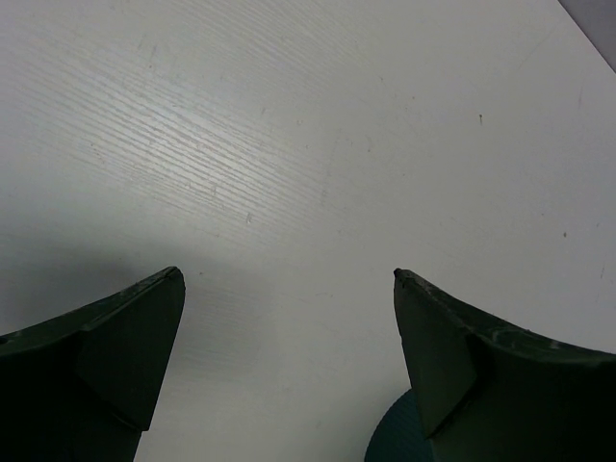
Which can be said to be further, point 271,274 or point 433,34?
point 433,34

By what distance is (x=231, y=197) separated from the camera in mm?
271

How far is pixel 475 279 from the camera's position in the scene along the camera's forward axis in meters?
0.40

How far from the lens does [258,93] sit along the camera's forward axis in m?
0.27

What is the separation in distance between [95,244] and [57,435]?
0.18m

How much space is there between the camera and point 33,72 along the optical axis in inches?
8.34

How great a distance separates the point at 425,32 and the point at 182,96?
225mm

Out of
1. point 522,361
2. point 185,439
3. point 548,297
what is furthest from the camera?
point 548,297

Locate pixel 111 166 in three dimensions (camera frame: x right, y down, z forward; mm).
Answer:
(-118, -43, 234)

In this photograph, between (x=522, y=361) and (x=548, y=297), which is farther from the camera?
(x=548, y=297)

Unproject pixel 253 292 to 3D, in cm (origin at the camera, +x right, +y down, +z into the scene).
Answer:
(-3.6, 4.3, 28.6)

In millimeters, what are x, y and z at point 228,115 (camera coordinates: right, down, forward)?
(-50, -83, 263)

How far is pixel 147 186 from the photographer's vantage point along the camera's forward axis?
0.24 meters

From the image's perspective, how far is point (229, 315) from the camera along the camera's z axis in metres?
0.28

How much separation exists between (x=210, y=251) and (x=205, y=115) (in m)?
0.09

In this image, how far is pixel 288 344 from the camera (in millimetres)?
305

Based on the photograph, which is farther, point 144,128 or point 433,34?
point 433,34

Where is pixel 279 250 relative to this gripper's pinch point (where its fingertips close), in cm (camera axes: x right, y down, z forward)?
(-1.1, -0.4, 14.3)

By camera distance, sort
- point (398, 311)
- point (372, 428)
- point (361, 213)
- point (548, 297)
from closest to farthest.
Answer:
point (398, 311), point (361, 213), point (372, 428), point (548, 297)

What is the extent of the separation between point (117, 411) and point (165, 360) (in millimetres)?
33

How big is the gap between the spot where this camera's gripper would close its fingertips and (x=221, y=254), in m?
0.13

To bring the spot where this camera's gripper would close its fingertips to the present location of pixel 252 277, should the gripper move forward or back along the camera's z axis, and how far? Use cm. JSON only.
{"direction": "forward", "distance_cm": 13.5}

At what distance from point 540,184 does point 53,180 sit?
46.9 cm

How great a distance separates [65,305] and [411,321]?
21.2 centimetres

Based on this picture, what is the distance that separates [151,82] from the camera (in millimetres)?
239

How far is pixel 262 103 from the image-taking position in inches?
10.76

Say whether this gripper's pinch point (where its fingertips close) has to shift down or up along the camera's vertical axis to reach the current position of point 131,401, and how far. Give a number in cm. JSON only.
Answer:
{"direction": "down", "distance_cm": 3.0}
